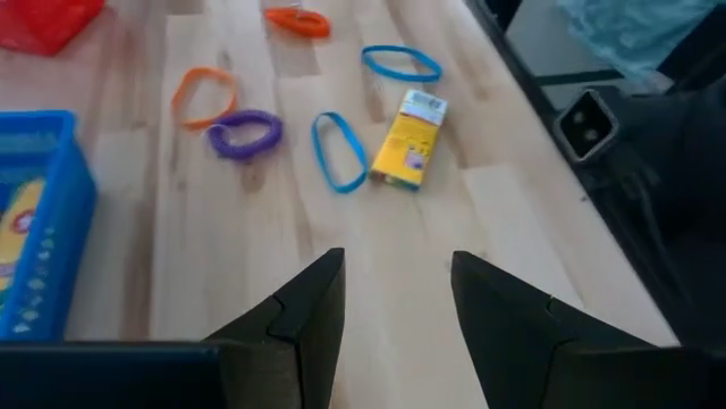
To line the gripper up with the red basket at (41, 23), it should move 0.266 m to the left and 0.093 m up.
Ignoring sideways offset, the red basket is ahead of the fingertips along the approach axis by 0.221 m.
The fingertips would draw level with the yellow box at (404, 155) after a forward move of 0.172 m.
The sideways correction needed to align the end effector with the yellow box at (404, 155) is 0.018 m to the right.
